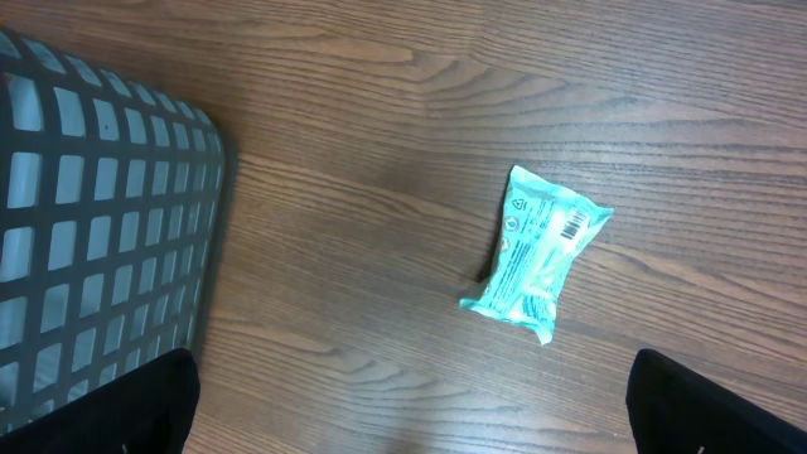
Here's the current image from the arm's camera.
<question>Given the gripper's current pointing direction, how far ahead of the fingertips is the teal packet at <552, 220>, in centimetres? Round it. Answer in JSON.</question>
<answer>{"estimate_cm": 23}</answer>
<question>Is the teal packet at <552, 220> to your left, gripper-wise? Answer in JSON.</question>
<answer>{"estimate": false}</answer>
